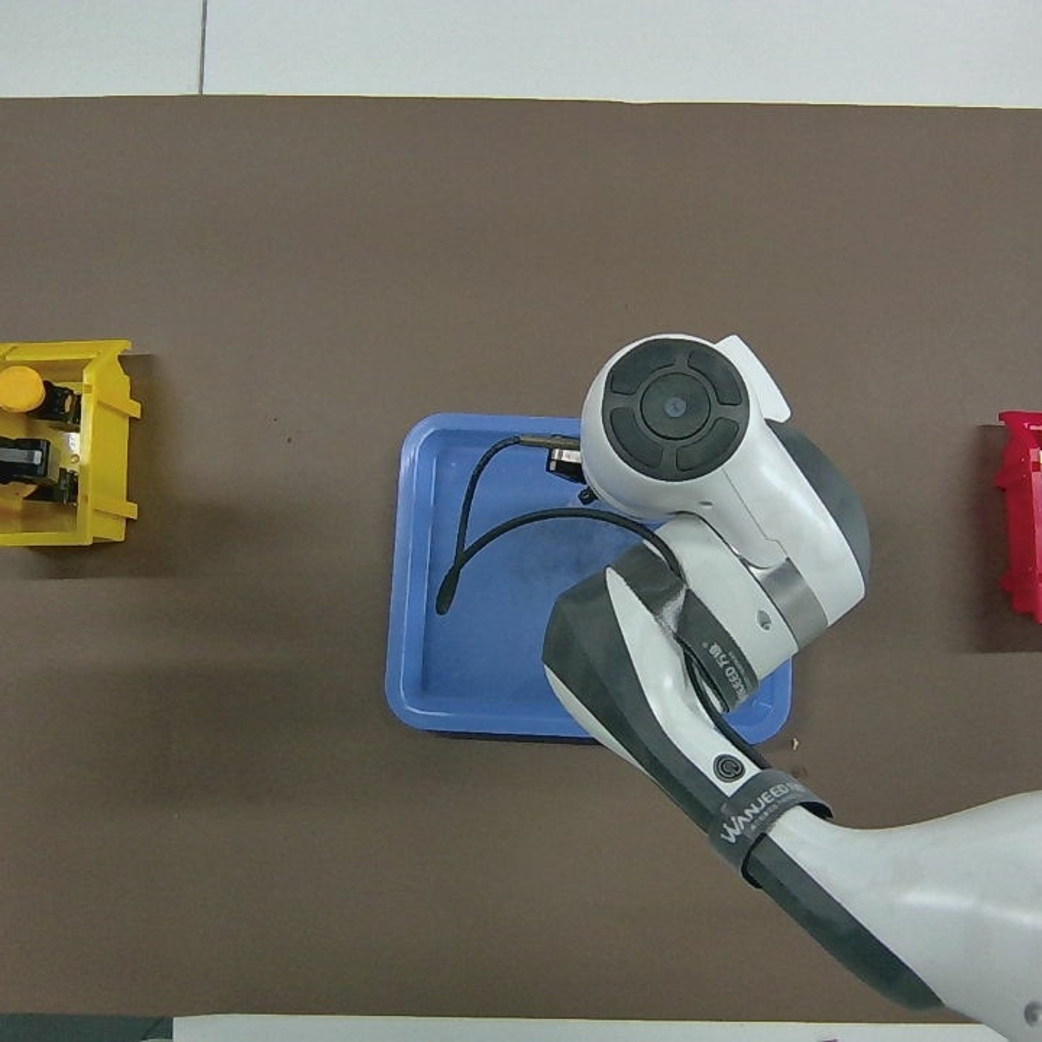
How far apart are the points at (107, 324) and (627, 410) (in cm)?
63.3
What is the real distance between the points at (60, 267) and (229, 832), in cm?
51.9
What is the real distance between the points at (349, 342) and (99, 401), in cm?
20.8
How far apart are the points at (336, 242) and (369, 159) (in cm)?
8.0
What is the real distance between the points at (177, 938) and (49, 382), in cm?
47.2
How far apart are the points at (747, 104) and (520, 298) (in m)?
0.273
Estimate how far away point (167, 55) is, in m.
0.908
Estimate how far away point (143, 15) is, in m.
0.916
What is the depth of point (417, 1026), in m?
0.813
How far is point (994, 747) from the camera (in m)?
0.839
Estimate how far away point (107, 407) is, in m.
0.827
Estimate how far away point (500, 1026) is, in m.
0.813
